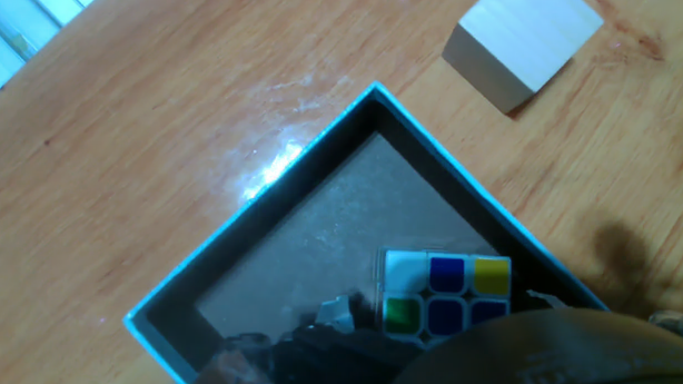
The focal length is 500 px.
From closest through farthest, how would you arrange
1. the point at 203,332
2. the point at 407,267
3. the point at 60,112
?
the point at 407,267
the point at 203,332
the point at 60,112

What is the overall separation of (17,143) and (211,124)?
110mm

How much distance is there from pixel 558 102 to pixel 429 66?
0.247ft

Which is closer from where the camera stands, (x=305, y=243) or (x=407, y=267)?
(x=407, y=267)

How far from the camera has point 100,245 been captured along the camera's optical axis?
0.282m

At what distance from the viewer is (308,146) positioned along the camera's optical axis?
0.688 feet

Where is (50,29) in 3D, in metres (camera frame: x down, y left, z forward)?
(-0.094, 0.168, 0.293)

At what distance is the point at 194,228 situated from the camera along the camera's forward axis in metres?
0.282

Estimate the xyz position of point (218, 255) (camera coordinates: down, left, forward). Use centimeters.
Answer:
(3.0, 5.9, 24.1)

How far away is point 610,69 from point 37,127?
0.326 metres

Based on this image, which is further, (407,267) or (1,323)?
(1,323)

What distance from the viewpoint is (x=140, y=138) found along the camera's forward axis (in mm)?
286

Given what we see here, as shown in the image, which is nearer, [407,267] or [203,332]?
[407,267]

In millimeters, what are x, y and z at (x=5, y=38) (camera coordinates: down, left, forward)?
(-89, 195, 293)

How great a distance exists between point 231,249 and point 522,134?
17.1cm

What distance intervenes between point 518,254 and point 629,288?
7.9 cm

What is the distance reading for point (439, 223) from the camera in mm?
279

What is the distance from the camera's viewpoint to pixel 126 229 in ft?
0.925

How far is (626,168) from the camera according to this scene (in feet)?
0.921

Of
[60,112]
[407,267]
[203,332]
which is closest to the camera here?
[407,267]

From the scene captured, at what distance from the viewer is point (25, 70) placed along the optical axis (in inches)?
11.39

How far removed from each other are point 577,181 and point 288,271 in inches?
6.61

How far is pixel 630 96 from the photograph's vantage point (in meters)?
0.284
